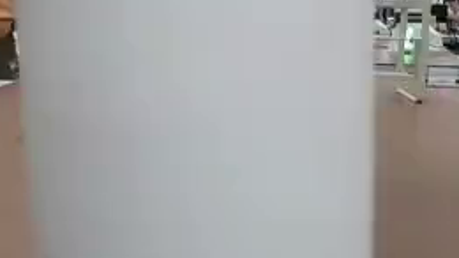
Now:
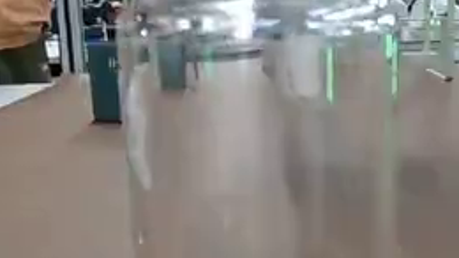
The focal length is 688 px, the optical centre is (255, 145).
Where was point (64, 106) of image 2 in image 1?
[14, 104]
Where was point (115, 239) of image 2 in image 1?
[33, 242]
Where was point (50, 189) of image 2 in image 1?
out of view
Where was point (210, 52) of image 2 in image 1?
moved
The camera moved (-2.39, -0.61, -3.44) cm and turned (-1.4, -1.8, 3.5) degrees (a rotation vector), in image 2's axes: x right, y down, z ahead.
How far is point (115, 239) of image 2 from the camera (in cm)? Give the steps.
In image 1: (33, 242)
Lens distortion: small
Without the rotation = (33, 242) rotated by (1.4, 1.8, -3.5) degrees = (63, 237)
Disparity in x = 63 − 115 = -52 px
Pixels from centre = 63 − 255 = -192 px
Depth = (focal length × move right − pixels from centre × move ahead) ÷ disparity = (688 × (-2.39) − (-192) × (-3.44)) ÷ (-52) = (-1644.32 − 660.48) ÷ (-52) = -2304.8 ÷ (-52) = 44.3 cm
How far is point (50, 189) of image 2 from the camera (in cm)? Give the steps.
In image 1: out of view, so can't triangulate
Depth ≈ 56.3 cm
